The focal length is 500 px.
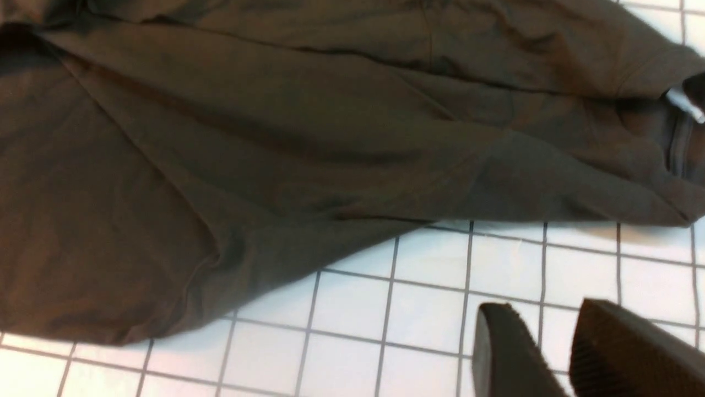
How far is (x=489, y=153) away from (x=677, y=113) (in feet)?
0.44

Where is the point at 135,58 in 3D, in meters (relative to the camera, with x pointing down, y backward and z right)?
(-0.111, -0.373, -0.169)

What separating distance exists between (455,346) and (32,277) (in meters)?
0.28

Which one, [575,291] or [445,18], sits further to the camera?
[445,18]

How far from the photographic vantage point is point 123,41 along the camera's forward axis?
1.238ft

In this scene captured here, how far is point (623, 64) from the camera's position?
35.8 cm

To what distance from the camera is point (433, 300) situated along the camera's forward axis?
1.039ft

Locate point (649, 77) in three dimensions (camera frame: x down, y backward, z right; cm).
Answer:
(-9.2, -35.3, 20.2)

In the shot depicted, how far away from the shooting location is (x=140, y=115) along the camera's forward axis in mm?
359

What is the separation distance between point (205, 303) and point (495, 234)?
0.627 feet

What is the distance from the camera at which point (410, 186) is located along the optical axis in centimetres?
32.6

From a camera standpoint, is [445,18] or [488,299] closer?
[488,299]

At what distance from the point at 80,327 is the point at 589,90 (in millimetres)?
374

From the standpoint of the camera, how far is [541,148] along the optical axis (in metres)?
0.34

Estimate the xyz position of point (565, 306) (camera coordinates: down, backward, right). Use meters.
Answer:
(0.061, -0.313, 0.127)

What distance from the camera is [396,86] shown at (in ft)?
1.18

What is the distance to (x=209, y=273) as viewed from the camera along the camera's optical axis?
318mm

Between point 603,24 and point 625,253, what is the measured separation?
0.561ft

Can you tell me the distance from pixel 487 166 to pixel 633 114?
109 millimetres

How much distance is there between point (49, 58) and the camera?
1.242ft
